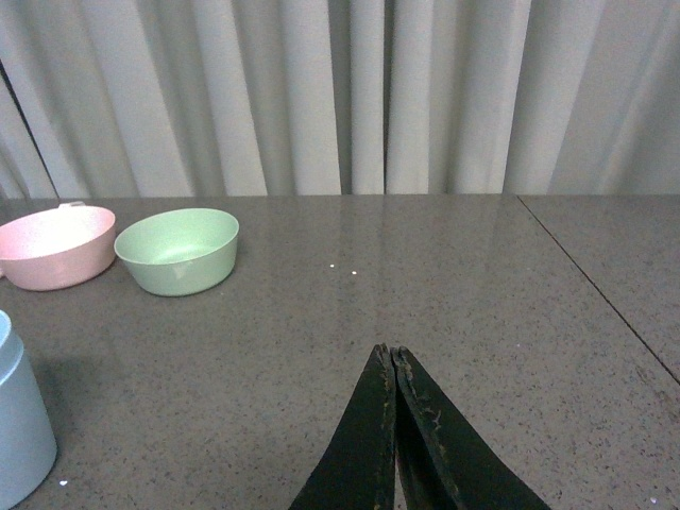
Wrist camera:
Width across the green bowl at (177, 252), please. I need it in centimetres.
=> 9.9 cm
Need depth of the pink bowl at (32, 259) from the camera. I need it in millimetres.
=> 380 mm
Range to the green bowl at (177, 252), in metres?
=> 0.468 m
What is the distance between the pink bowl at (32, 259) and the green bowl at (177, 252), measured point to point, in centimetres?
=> 13.3 cm
